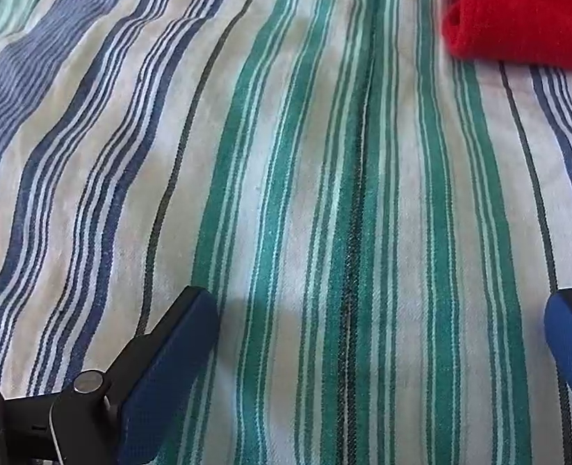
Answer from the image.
Q: What's the range from the camera to the spot at (235, 135)?
A: The spot at (235, 135) sits about 5.5 in away.
Q: How far is the spot at (502, 93) to the spot at (351, 452)?
A: I'd say 5.4 in.
Q: So how far away from us is the spot at (479, 76) in this picture?
A: Close to 5.8 in.
Q: Depth to the spot at (502, 93), please.
A: Its depth is about 5.7 in.
Q: Q: distance between the spot at (538, 261) and the spot at (137, 340)?
A: It's about 4.4 in.
